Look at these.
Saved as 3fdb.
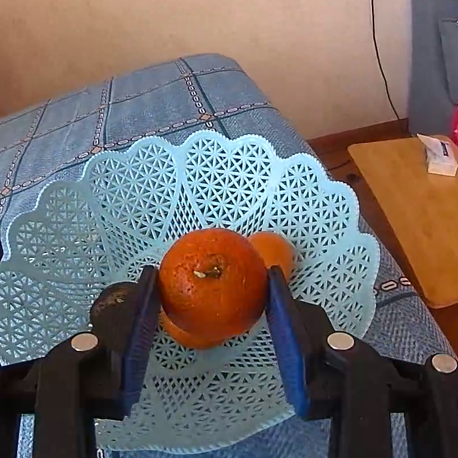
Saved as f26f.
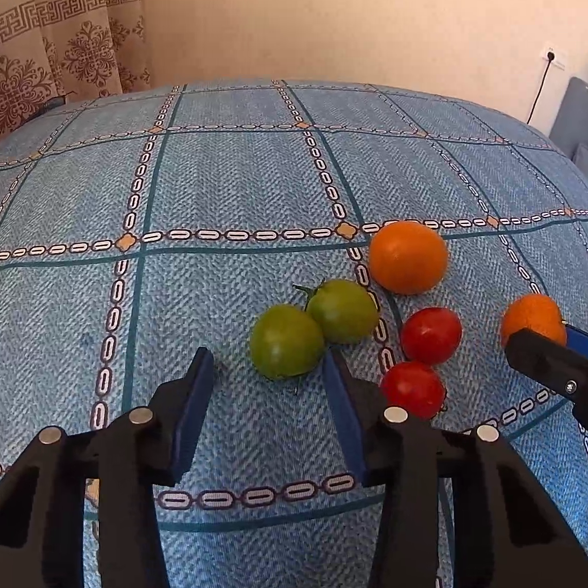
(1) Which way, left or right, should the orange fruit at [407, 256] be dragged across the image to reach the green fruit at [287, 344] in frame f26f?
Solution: left
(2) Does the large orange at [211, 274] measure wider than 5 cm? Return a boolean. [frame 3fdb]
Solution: false
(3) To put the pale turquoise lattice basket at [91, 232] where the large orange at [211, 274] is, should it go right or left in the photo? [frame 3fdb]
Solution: right
